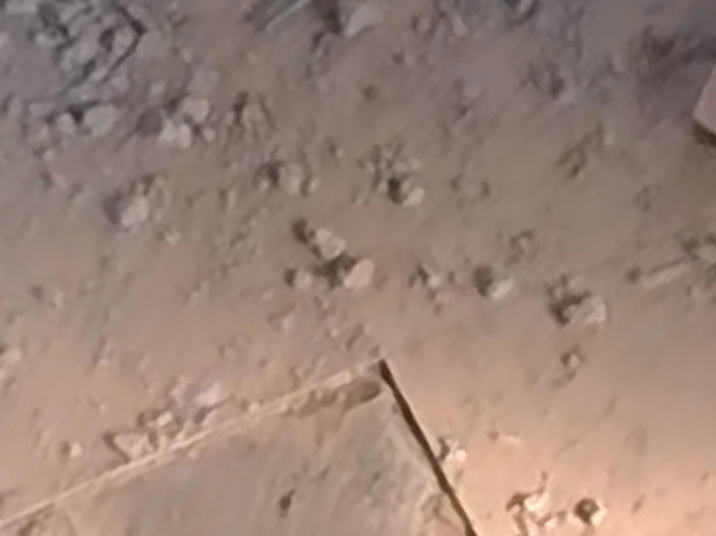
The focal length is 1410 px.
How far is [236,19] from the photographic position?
1.875 meters

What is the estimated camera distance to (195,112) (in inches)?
70.68

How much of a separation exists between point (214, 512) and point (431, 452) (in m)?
0.244

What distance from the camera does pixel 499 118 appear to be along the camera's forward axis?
5.817 feet

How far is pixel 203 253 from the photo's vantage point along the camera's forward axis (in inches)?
66.52

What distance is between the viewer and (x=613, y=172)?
1.718 m

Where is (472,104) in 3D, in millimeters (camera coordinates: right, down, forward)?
(146, -208, 1787)

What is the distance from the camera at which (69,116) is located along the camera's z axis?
1.803 m

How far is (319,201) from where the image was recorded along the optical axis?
1717mm

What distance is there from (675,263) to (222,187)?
555mm

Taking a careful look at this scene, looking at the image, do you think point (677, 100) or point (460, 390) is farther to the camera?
point (677, 100)

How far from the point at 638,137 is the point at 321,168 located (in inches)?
15.53

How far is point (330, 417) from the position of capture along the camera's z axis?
1.585 meters

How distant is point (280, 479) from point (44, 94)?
61.2 centimetres

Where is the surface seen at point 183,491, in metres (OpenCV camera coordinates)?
(-0.189, 0.243, 1.555)

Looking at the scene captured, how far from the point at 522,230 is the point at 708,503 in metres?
0.394

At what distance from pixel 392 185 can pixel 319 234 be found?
0.114 metres

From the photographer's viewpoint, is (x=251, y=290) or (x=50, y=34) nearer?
(x=251, y=290)

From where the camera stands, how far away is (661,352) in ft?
5.245

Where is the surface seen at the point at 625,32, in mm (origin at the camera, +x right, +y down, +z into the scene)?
(347, -306, 1805)
